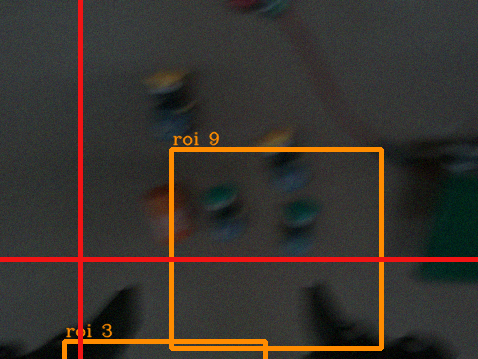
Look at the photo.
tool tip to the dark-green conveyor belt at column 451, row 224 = 307 millimeters
